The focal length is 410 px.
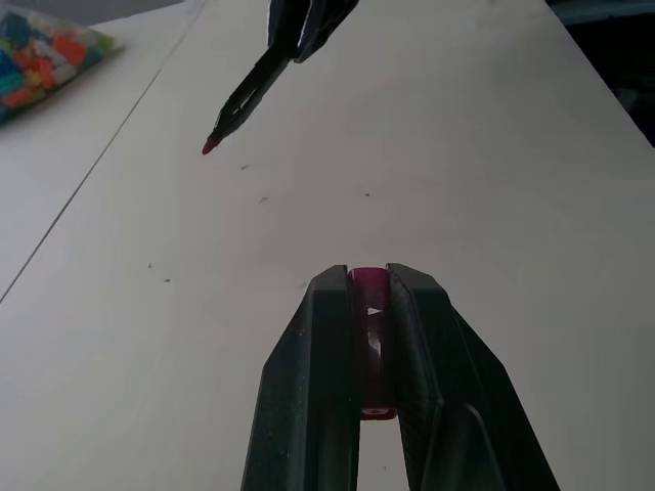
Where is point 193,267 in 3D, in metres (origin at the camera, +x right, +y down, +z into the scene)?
(-0.073, 0.011, 0.220)

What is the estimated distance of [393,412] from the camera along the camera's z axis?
0.080 metres

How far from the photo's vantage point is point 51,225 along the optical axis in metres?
0.284

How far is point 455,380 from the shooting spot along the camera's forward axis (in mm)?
62

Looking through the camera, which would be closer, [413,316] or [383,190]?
[413,316]

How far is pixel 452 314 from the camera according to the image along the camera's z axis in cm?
7.2

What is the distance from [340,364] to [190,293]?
0.538 feet

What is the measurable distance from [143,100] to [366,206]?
11.08 inches

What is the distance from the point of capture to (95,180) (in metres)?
0.308

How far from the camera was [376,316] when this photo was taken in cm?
8.5

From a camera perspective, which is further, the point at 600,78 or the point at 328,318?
the point at 600,78

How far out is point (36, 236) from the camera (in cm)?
27.9

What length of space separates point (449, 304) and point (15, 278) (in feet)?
0.939

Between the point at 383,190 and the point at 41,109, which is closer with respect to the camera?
the point at 383,190

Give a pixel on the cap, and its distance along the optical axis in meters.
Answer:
[367, 307], 0.086 meters

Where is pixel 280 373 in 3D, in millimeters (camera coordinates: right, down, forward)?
(-8, 21, 66)

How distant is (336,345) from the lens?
6.6cm

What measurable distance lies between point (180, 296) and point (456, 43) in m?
0.287
